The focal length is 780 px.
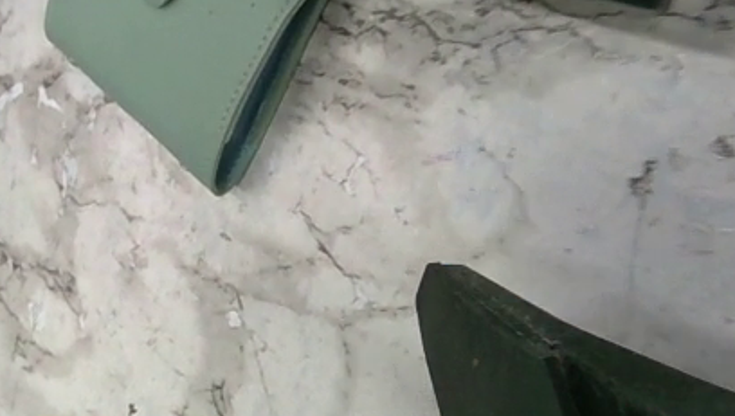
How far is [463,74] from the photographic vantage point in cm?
20.8

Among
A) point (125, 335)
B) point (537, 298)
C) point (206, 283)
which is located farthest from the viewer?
point (125, 335)

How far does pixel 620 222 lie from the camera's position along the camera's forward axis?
0.190 metres

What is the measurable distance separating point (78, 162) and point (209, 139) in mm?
93

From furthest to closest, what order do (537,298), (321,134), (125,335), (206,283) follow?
(125,335)
(206,283)
(321,134)
(537,298)

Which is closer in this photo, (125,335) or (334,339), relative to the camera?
(334,339)

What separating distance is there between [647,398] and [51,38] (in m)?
0.251

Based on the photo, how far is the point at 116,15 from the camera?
25.2 cm

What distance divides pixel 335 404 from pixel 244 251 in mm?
56

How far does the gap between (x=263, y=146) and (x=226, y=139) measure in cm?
1.9

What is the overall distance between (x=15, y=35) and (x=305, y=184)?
0.169 meters

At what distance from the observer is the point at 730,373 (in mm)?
180

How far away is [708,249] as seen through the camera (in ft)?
0.594

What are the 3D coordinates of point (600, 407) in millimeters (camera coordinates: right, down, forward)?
(24, 21, 88)

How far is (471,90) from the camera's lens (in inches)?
8.17

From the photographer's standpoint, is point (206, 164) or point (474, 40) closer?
point (474, 40)

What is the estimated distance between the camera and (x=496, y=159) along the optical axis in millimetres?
205

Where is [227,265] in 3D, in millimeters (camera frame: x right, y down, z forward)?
(-47, 19, 255)

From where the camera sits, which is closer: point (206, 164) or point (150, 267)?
point (206, 164)

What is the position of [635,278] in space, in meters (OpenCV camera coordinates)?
(0.059, 0.016, 0.189)

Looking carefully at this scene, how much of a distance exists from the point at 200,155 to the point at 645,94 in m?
0.122

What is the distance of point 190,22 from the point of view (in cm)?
23.3

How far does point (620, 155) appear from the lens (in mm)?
189
